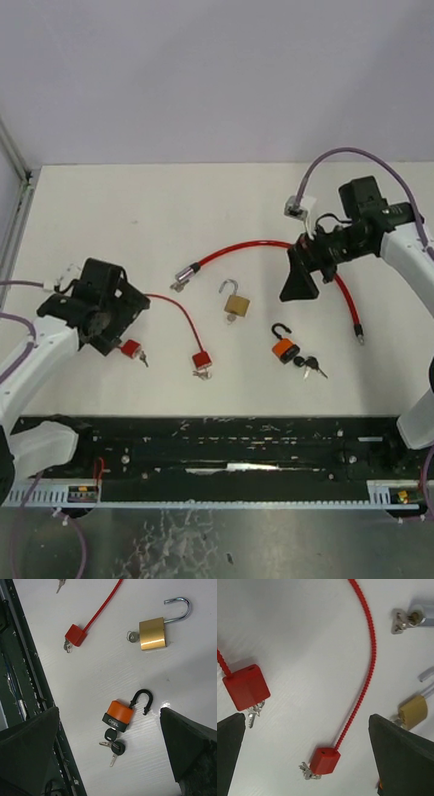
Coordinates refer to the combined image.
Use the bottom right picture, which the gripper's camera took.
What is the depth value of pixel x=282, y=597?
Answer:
About 18.6 cm.
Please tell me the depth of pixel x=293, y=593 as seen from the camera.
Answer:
It's 18.9 cm away.
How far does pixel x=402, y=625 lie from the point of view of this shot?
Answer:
Maybe 24.4 cm.
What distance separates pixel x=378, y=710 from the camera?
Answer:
The depth is 30.8 cm.
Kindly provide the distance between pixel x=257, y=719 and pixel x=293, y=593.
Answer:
approx 12.9 cm
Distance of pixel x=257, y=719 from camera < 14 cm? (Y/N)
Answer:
N
